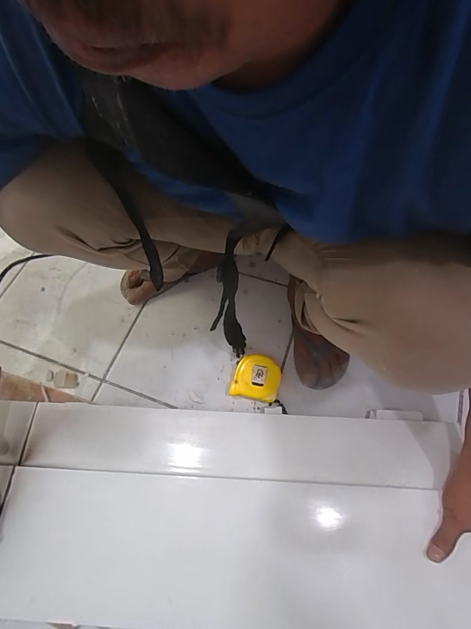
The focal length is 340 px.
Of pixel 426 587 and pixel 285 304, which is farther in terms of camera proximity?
pixel 285 304

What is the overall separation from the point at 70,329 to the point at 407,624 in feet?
2.232

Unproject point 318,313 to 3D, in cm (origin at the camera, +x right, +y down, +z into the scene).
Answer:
(8.7, -0.1, 35.9)

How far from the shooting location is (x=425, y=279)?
0.237 meters

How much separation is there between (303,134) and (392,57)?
0.055 meters

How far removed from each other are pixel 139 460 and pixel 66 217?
1.193 feet

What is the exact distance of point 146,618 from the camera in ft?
1.383

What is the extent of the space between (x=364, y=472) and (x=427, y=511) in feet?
0.300

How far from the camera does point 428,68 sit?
160mm

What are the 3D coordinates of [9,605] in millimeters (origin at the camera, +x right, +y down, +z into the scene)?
(-283, 363, 428)

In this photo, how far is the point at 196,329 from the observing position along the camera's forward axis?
0.655 m

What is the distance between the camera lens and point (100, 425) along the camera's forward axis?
1.779ft

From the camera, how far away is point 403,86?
169 millimetres

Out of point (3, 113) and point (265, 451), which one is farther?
point (265, 451)

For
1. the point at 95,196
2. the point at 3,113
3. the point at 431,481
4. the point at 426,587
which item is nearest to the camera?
the point at 3,113

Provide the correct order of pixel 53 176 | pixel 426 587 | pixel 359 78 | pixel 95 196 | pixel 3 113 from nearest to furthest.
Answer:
pixel 359 78, pixel 3 113, pixel 53 176, pixel 95 196, pixel 426 587

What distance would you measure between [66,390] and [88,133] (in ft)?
1.539

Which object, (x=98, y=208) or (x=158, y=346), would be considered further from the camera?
(x=158, y=346)

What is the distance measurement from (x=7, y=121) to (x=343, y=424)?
54.7 cm

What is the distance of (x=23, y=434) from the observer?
53.8 cm

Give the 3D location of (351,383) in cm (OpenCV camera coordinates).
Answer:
(20.1, 12.0, 59.4)

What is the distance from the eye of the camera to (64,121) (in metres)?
0.250

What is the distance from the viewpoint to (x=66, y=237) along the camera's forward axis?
344mm
